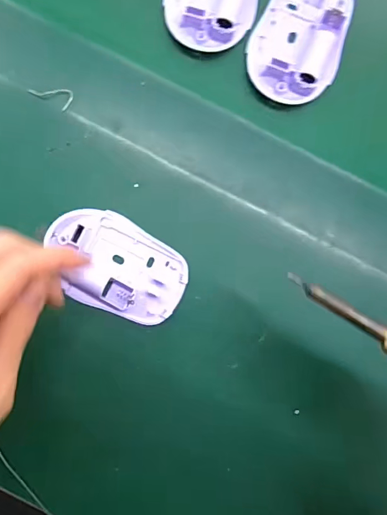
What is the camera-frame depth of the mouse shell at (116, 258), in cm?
28.0
